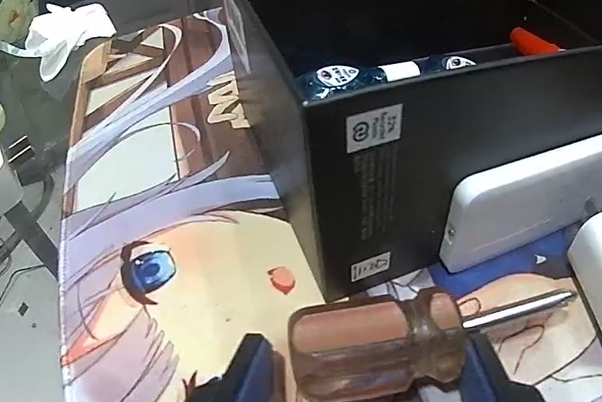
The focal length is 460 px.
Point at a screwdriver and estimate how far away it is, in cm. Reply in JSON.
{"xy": [378, 349], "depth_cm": 10.8}
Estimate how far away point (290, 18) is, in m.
0.184
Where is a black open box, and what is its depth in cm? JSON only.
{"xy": [489, 96], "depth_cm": 10.3}
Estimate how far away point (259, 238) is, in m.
0.157
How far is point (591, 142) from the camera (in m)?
0.135
